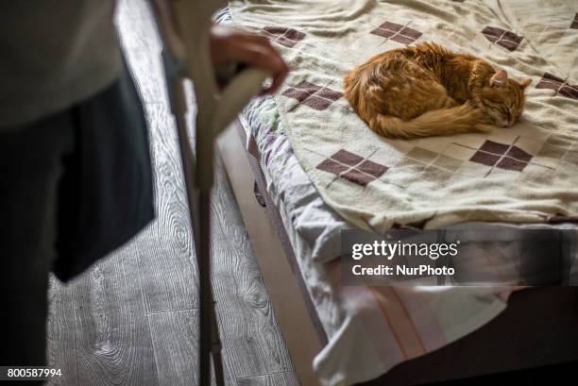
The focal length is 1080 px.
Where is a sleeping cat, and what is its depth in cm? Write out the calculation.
Position in the image: (432, 92)
Edge pixels: (345, 89), (522, 98)
Span in the image = sqrt((522 - 345)^2 + (98 - 89)^2) = 177 px
Physical span: about 40.0 cm
Depth = focal length * physical span / span in the image = 1080 * 40.0 / 177 = 244.1 cm
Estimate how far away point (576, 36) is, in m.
2.764
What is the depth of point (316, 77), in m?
2.538
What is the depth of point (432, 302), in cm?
202.5
